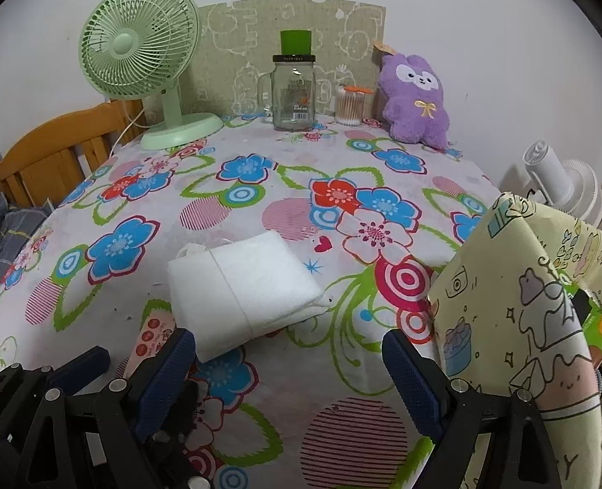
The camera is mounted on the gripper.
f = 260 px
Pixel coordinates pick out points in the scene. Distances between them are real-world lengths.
- point-to-point distance the spot at pixel (342, 412)–the spot at pixel (314, 349): 4.1 cm
- viewer distance to the spot at pixel (429, 281): 18.2 cm
- the spot at pixel (314, 349) vs the spot at pixel (367, 131) farther: The spot at pixel (367, 131)
- the spot at pixel (314, 219) depth: 23.3 cm
- distance from the spot at pixel (467, 142) to the spot at pixel (381, 320): 62.6 cm
- closer: the spot at pixel (342, 412) or the spot at pixel (381, 320): The spot at pixel (342, 412)
- the spot at pixel (467, 142) z distance from camera: 53.2 cm
- Distance (the spot at pixel (367, 131), the spot at pixel (314, 219)): 30.4 cm
